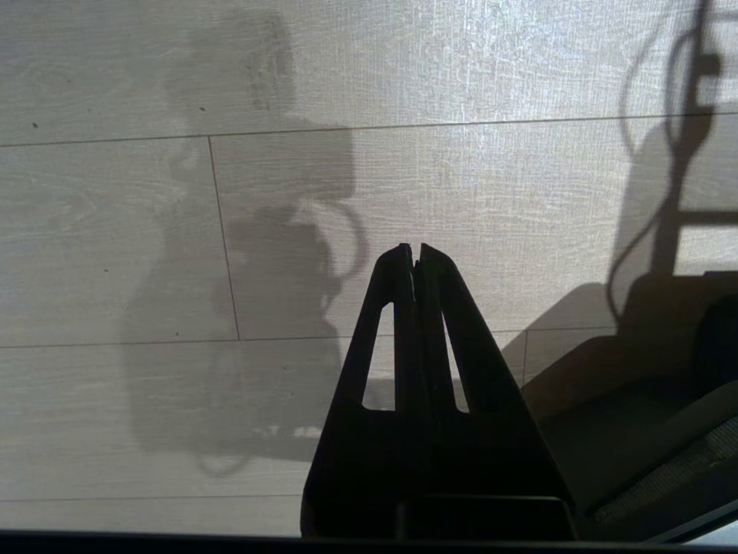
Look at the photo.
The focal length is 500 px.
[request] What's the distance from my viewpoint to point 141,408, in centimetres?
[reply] It's roughly 52.6 cm from the lens.
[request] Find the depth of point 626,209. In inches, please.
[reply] 17.5 in from the camera.
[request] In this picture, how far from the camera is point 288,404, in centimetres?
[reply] Maybe 52.0 cm.
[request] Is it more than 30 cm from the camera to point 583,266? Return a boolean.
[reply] True
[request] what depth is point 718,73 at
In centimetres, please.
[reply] I'd estimate 40.4 cm.
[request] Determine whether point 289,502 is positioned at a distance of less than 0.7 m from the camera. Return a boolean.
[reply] True
